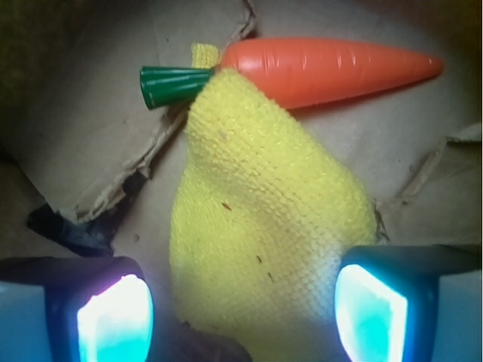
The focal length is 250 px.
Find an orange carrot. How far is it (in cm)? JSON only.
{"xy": [332, 69], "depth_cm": 9.9}
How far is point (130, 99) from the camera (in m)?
0.128
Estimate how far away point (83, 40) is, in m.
0.135
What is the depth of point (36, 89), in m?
0.136
